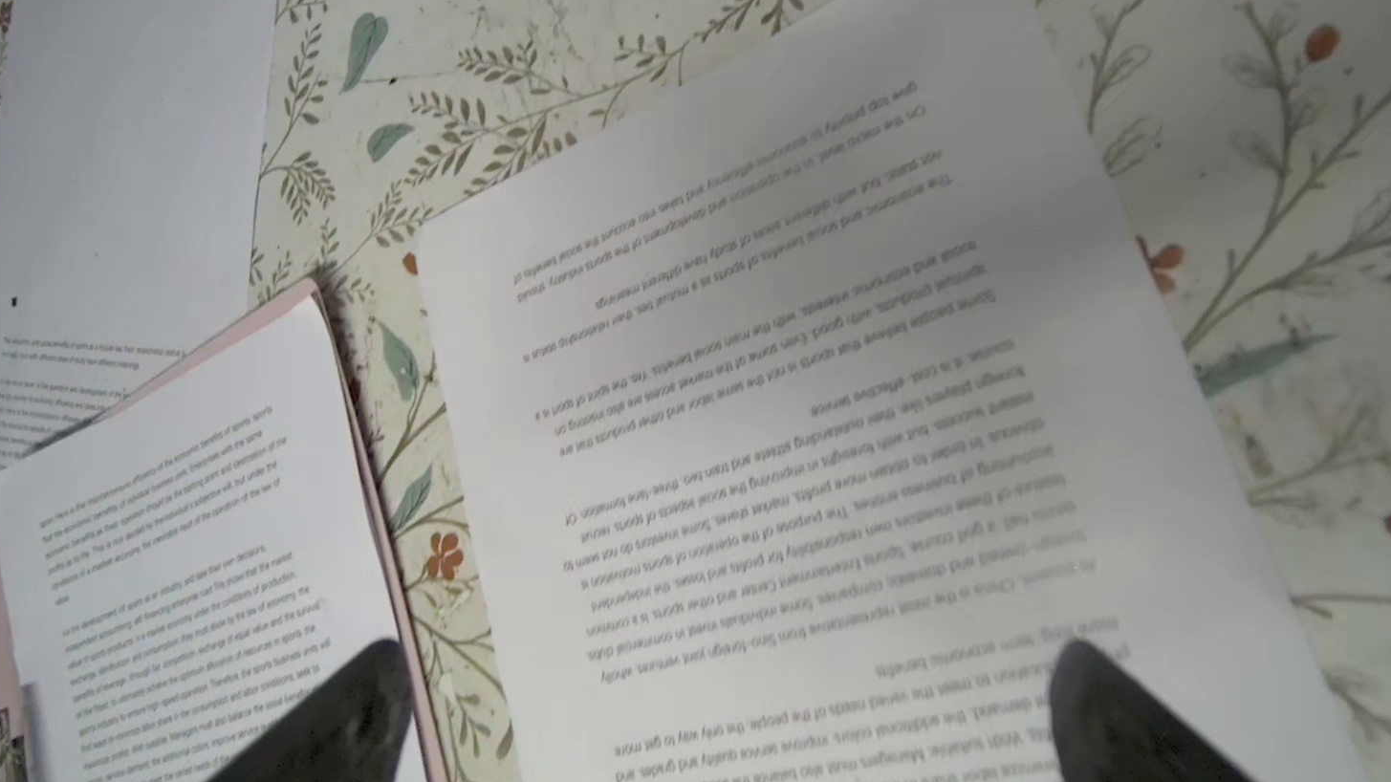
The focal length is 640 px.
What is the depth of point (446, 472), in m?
0.220
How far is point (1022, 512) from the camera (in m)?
0.158
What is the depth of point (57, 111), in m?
0.324
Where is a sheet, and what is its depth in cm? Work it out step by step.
Location: (838, 450)
Edge pixels: (506, 691), (1200, 398)
Span in the image = √((1200 - 506)² + (691 - 398)²) = 753 px
True span ≈ 20.9 cm
Distance from the camera = focal length × true span / span in the image = 640 × 20.9 / 753 = 17.8 cm
